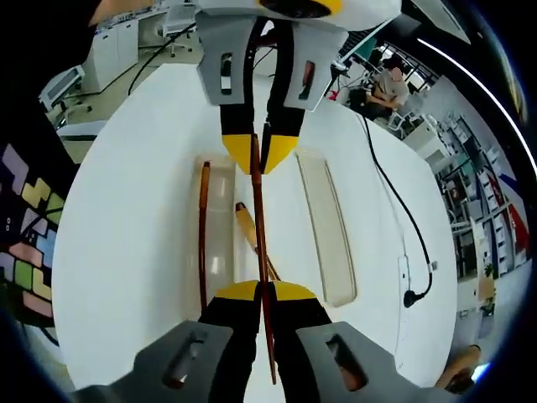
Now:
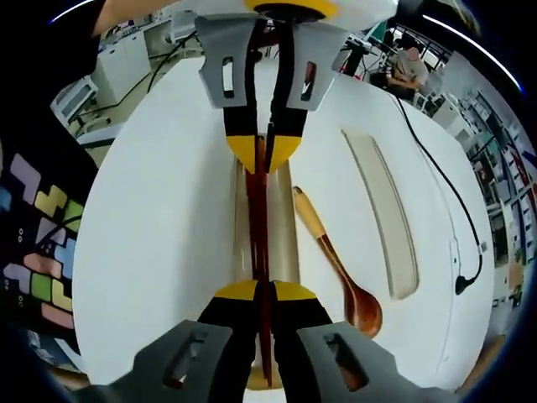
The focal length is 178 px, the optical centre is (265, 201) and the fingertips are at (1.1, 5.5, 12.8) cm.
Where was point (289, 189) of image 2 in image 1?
[232, 204]
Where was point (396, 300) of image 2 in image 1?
[330, 307]
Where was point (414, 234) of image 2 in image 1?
[354, 251]
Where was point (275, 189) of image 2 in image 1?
[223, 202]
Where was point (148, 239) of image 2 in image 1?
[123, 238]
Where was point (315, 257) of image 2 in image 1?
[251, 264]
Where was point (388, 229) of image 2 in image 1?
[325, 245]
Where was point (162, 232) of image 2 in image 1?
[134, 232]
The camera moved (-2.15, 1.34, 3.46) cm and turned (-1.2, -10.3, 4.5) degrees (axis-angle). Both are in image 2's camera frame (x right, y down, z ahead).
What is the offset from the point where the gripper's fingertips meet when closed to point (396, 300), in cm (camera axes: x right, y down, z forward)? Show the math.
Match in image 1: (330, 307)
Lens distortion: too large to triangulate
Depth by eye ≈ 13.8 cm
Right of the camera ≈ 14.9 cm
Down from the camera ≈ 11.3 cm
Offset = (right, down, depth) - fingertips = (14.9, 11.3, 13.8) - (1.1, 5.5, 12.8) = (13.8, 5.8, 1.0) cm
Would the fingertips close on that exact spot? no
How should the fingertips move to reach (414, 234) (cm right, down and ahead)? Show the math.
Match in image 1: (354, 251)
Lens distortion: too large to triangulate
Depth by eye ≈ 17.5 cm
Right of the camera ≈ 20.3 cm
Down from the camera ≈ 4.6 cm
Offset = (right, down, depth) - fingertips = (20.3, 4.6, 17.5) - (1.1, 5.5, 12.8) = (19.2, -0.9, 4.7) cm
Would the fingertips close on that exact spot? no
